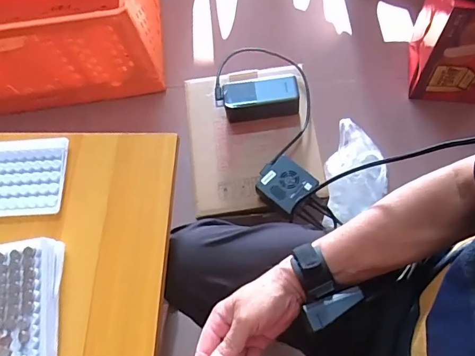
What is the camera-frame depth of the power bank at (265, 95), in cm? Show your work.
Edges: (223, 103), (299, 94)
Real size across the view ≈ 13.6 cm
Size in pixels = √((299 − 223)² + (103 − 94)²) = 77 px
Focal length ≈ 410 px
Distance = focal length × real size ÷ size in pixels = 410 × 13.6 ÷ 77 = 72.4 cm
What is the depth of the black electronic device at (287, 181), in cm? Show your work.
Edges: (302, 167), (266, 203)
Real size across the view ≈ 8.1 cm
Size in pixels = √((302 − 266)² + (203 − 167)²) = 51 px
Distance = focal length × real size ÷ size in pixels = 410 × 8.1 ÷ 51 = 65.1 cm
